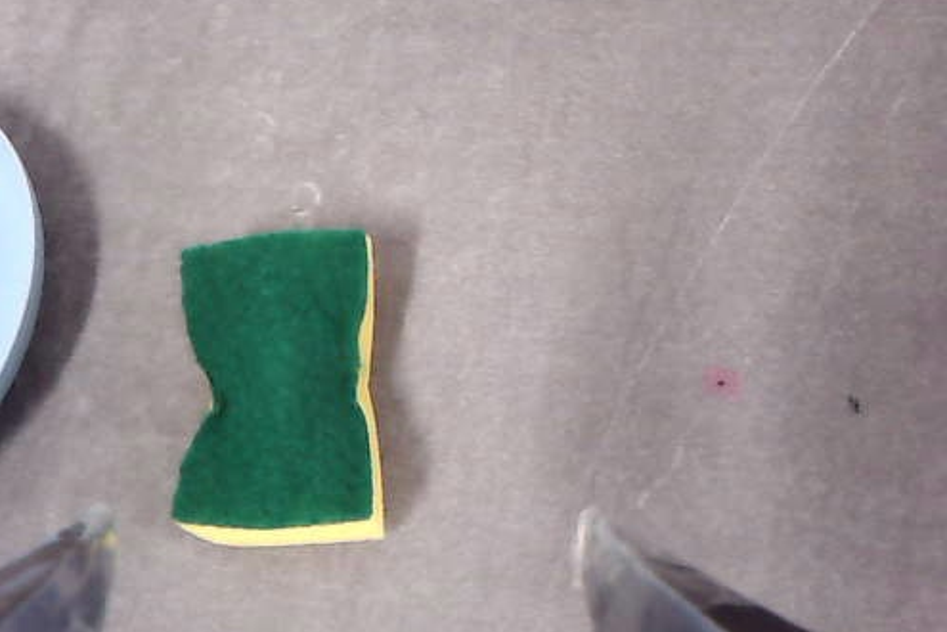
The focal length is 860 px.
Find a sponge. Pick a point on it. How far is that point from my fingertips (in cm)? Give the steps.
Where the fingertips would meet: at (349, 535), depth ≈ 13.4 cm
Sponge: at (282, 468), depth ≈ 26.4 cm
Forward = object depth − fingertip depth = 26.4 − 13.4 = 13.0 cm
Right of the fingertips ≈ -2.1 cm
Down from the fingertips ≈ 0.4 cm
Straight-line distance = √(forward² + right² + down²) = √(13.0² + (-2.1)² + 0.4²) = 13.2 cm
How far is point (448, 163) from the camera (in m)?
0.317
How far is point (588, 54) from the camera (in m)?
0.314
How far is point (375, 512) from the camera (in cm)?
26.1
